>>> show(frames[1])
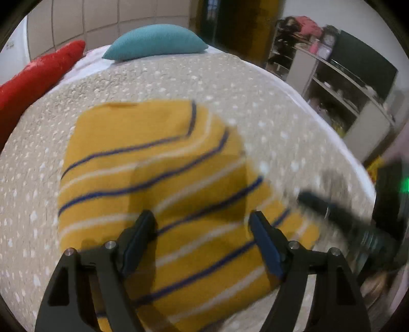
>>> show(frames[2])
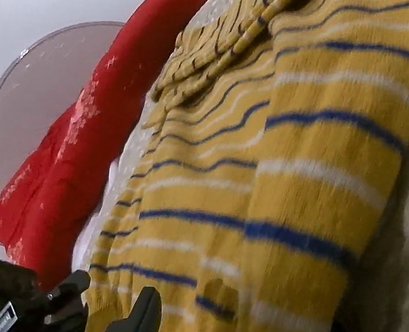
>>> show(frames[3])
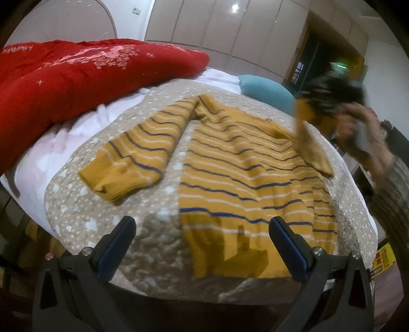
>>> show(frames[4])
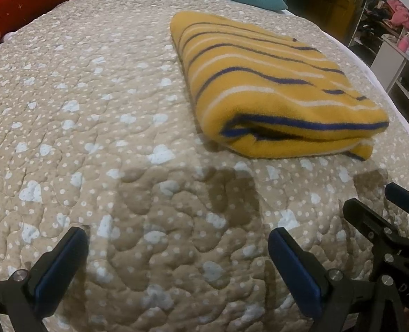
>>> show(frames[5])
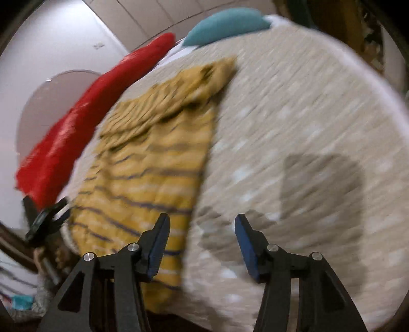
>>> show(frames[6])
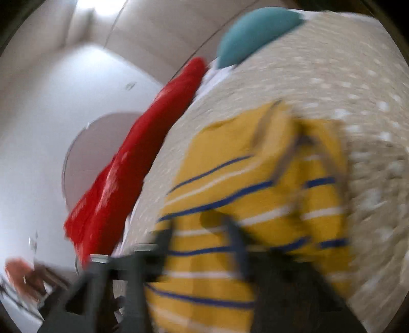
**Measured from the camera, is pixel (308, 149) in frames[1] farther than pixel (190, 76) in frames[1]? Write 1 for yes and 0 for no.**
0

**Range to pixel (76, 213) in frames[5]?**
The camera is separated from pixel (76, 213) in frames[5] by 25.6 cm.

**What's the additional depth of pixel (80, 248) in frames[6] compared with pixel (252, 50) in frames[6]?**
Compared with pixel (252, 50) in frames[6], pixel (80, 248) in frames[6] is farther from the lens by 11.8 cm.

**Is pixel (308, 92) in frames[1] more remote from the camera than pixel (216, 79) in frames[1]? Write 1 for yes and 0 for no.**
1

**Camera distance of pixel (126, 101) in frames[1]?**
The distance between the lens and pixel (126, 101) in frames[1] is 27.5 cm.

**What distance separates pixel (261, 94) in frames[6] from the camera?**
Pixel (261, 94) in frames[6] appears at a camera distance of 24.4 cm.

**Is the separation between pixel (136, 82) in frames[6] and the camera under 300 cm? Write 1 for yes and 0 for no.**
1

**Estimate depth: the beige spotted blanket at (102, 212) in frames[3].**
The depth of the beige spotted blanket at (102, 212) in frames[3] is 16.3 cm.

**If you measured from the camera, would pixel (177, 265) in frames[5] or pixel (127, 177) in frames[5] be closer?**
Between pixel (177, 265) in frames[5] and pixel (127, 177) in frames[5], the one more in the foreground is pixel (177, 265) in frames[5].

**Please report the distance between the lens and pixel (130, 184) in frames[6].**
Pixel (130, 184) in frames[6] lies at roughly 57.1 cm from the camera.

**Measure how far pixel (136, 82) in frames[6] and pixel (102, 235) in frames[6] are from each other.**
From pixel (136, 82) in frames[6] to pixel (102, 235) in frames[6] it is 198.3 cm.

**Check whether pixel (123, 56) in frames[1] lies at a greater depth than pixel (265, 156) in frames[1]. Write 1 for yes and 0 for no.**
1

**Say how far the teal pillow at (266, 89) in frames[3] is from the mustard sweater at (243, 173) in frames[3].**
A string stretched from the teal pillow at (266, 89) in frames[3] to the mustard sweater at (243, 173) in frames[3] would measure 74.7 cm.

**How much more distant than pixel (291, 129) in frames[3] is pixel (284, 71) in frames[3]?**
The depth offset of pixel (284, 71) in frames[3] relative to pixel (291, 129) in frames[3] is 108.0 cm.

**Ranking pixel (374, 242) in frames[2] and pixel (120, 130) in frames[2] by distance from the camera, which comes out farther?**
From the camera's viewpoint, the farther of pixel (374, 242) in frames[2] and pixel (120, 130) in frames[2] is pixel (120, 130) in frames[2].

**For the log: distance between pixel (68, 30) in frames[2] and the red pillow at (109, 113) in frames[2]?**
The distance from pixel (68, 30) in frames[2] to the red pillow at (109, 113) in frames[2] is 133.5 cm.

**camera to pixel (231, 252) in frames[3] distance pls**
From where the picture was taken, pixel (231, 252) in frames[3] is about 16.8 cm away.

